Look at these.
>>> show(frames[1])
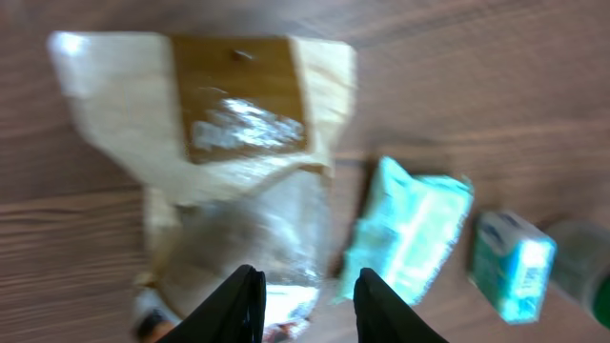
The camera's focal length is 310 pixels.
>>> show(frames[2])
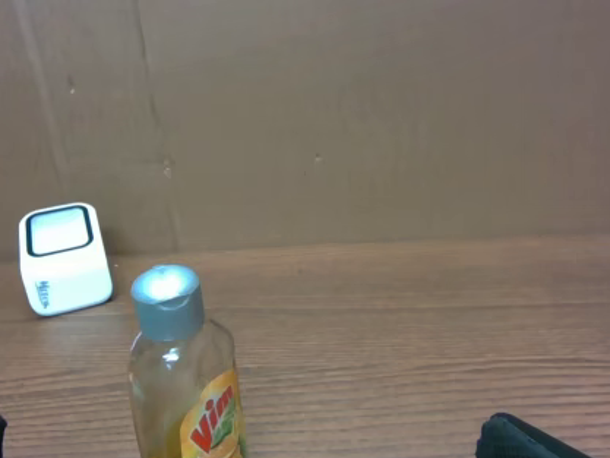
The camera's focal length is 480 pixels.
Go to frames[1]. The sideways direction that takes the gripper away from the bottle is left.
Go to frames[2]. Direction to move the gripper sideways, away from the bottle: right.
